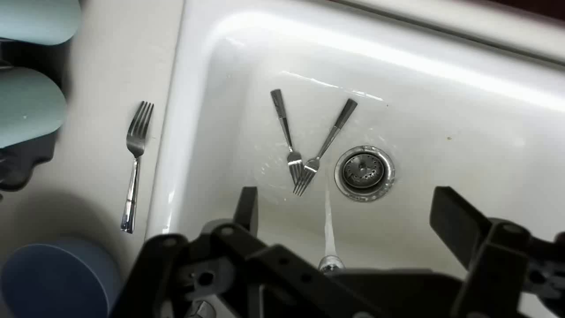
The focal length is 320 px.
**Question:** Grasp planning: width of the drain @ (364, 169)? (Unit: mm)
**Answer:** I'd say 108 mm.

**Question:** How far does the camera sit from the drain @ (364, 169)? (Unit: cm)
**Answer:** Roughly 59.9 cm.

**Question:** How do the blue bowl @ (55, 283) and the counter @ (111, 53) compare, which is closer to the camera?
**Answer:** Closer: the counter

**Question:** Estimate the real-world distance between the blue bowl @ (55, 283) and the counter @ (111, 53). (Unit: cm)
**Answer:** approx 38.8 cm

